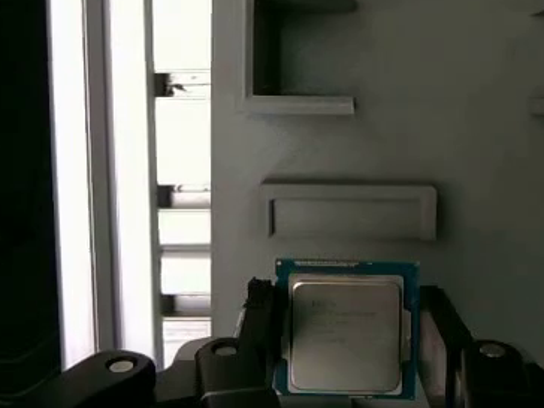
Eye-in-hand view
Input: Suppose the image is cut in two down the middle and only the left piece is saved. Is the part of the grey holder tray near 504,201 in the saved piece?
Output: no
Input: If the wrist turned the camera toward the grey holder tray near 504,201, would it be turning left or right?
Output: right
